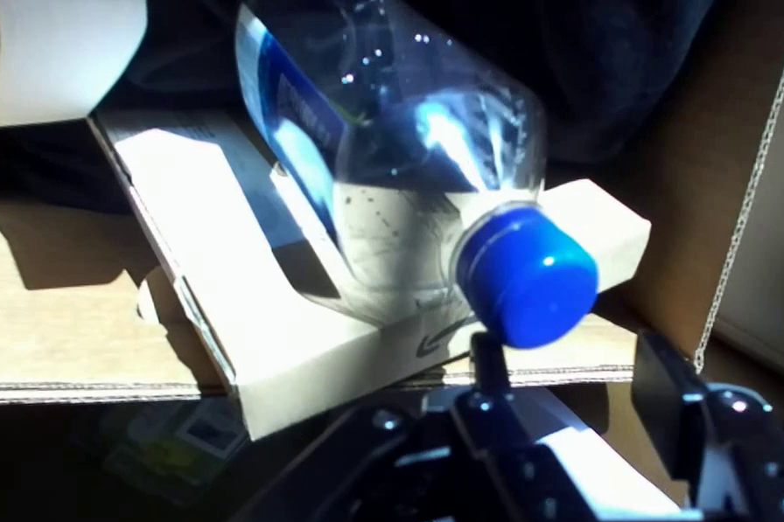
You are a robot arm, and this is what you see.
(1) I'm curious how wide the blue cap at (527, 272) is. (in cm) Reply in plain English.
Solution: The physical width of the blue cap at (527, 272) comes out to 3.3 centimeters.
(2) Kindly provide the distance between the cardboard box at (21, 272) and the blue cap at (527, 272). (in cm) Reply in plain English.
Solution: The Euclidean distance from the cardboard box at (21, 272) to the blue cap at (527, 272) measures 22.7 centimeters.
(3) What's the z-distance of the cardboard box at (21, 272) from the camera (cm)? Reply in plain English.
Solution: By my estimate, the cardboard box at (21, 272) is 26.2 centimeters from the camera.
(4) For this image, determine the depth of the blue cap at (527, 272). (in cm) Reply in plain English.
Solution: The photo places the blue cap at (527, 272) at a depth of 14.3 centimeters.
